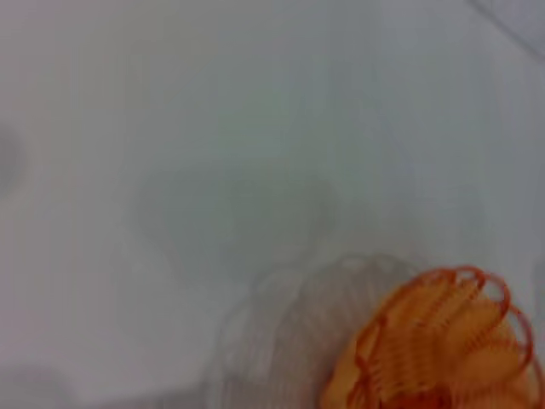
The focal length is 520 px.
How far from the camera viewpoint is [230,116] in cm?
25.5

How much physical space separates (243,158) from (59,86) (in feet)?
0.294

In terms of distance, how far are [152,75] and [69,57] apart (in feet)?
0.120

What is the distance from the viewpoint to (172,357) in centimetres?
20.1

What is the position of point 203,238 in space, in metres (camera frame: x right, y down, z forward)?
(-0.028, 0.014, 0.229)

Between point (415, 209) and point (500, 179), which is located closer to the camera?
point (415, 209)

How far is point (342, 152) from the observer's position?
315 millimetres

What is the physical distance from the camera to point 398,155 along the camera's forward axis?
0.362 metres

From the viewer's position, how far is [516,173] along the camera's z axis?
0.509 meters

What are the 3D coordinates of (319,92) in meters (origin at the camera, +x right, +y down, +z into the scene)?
(0.032, -0.068, 0.311)

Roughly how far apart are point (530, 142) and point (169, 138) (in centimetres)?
45.9

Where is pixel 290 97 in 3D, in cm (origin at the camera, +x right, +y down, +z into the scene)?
(1.3, -6.1, 29.0)

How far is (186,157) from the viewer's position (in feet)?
0.764

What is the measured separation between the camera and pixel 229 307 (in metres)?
0.227

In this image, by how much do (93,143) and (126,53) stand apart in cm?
4.6

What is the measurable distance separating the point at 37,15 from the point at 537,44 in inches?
23.88

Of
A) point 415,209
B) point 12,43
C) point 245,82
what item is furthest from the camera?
point 415,209

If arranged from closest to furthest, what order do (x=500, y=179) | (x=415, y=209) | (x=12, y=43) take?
(x=12, y=43) < (x=415, y=209) < (x=500, y=179)

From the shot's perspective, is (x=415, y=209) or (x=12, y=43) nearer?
(x=12, y=43)

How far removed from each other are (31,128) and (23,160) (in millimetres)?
13

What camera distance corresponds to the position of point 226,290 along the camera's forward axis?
0.752ft

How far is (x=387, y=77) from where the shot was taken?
0.373 meters

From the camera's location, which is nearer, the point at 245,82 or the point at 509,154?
the point at 245,82
